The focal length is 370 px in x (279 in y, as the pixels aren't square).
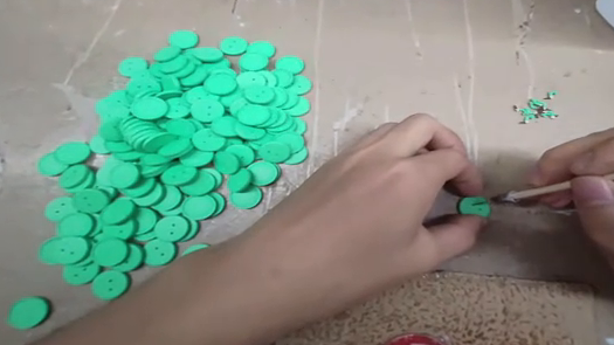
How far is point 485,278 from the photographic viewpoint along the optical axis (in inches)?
8.04

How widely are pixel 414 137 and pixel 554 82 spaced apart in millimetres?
128

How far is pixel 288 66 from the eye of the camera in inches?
8.90

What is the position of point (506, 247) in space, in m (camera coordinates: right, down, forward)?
(0.113, 0.055, 0.208)

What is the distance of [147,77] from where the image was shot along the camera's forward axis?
0.226m

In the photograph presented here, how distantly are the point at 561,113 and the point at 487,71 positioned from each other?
0.190ft

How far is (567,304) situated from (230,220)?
0.190m

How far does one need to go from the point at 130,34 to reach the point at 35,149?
10.9 centimetres

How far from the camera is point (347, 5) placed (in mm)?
231

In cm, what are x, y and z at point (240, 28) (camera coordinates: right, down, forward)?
(-4.5, -12.8, 23.4)

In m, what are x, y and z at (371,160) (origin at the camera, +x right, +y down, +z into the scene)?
(0.029, -0.007, 0.164)

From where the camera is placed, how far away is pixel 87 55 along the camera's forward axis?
9.56 inches

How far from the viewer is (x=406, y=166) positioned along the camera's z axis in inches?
5.89

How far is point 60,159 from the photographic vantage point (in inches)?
9.07

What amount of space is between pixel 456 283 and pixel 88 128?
241 mm

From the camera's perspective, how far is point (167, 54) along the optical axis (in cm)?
23.1

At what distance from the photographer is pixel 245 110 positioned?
0.214 metres
